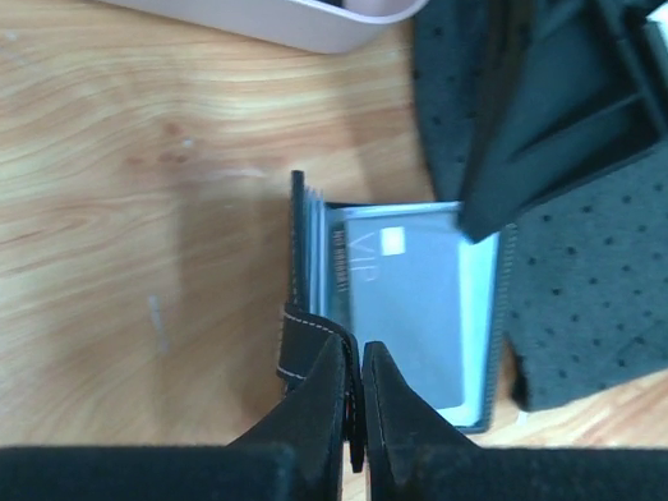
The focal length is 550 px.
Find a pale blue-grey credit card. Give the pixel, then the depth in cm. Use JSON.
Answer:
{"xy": [402, 300], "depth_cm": 22.6}

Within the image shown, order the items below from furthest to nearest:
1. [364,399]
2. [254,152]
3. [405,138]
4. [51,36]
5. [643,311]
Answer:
[643,311], [405,138], [254,152], [51,36], [364,399]

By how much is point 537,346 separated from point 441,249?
3.49 inches

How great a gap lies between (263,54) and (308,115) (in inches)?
1.17

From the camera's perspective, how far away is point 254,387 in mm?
222

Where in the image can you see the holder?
[305,221]

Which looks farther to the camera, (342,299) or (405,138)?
(405,138)

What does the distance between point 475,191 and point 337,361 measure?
113 millimetres

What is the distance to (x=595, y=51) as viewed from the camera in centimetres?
18.3

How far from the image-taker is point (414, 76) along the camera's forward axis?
260 mm

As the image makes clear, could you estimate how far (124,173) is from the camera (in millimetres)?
203

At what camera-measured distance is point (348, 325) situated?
22.4 centimetres

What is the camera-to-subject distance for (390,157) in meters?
0.255

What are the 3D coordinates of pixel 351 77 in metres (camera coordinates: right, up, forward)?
(0.008, 0.076, 0.247)

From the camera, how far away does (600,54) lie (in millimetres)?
183

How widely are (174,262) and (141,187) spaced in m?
0.030

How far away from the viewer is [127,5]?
201 millimetres

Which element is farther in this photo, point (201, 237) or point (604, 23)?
point (201, 237)

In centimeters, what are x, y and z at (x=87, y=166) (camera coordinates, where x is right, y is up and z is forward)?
(-8.6, 2.9, 19.8)
